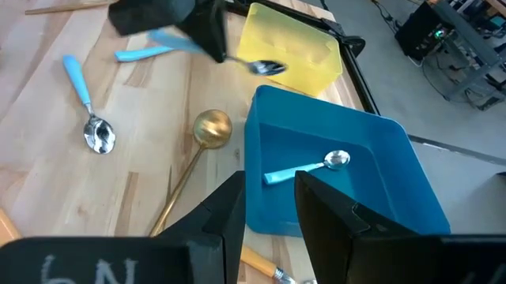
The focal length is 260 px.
[request] Counting everything to the gripper's left as seen by the camera, is the light-blue-handled spoon near (99, 134) one of the things counted?
[reply] Yes
[request] If the arm is centered on the orange handle near (251, 259) and needs to be centered on the light-blue-handled spoon near (99, 134), does it move right or left in the camera view?
[reply] Left
